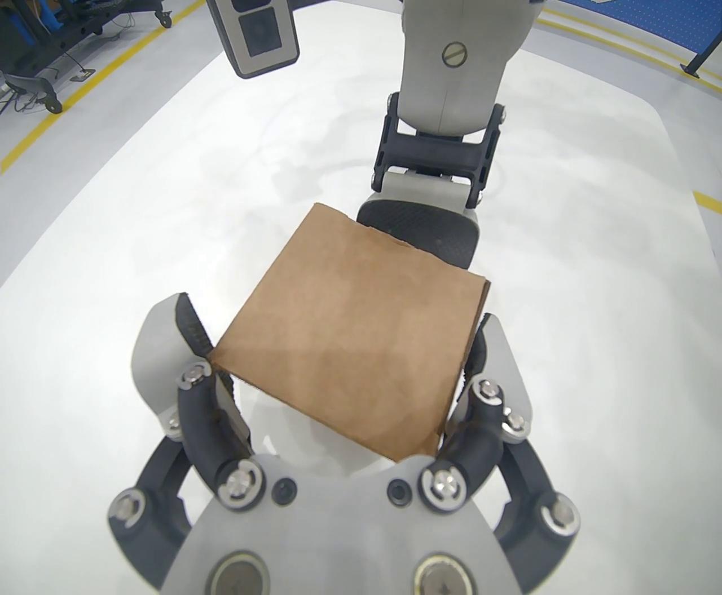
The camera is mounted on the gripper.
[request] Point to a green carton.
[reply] not in the image
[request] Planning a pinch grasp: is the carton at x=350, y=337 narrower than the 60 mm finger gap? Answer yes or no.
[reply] no
